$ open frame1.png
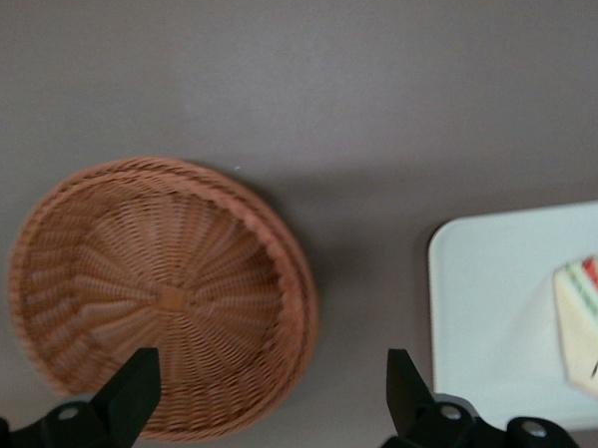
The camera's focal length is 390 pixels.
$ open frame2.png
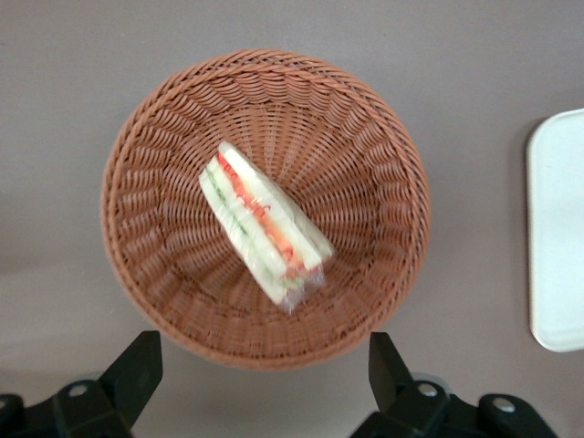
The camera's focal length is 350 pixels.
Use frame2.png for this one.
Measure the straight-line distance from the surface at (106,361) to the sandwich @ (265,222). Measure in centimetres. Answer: About 29.3 cm
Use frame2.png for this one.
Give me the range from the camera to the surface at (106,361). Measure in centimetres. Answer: About 41.1 cm
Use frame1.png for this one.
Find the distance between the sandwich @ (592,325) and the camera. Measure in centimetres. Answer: About 41.2 cm
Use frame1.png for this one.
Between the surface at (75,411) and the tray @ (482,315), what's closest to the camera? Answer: The surface at (75,411)
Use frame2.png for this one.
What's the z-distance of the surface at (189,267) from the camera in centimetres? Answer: About 36.8 cm
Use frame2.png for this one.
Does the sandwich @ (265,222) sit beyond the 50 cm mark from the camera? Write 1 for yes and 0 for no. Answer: 0
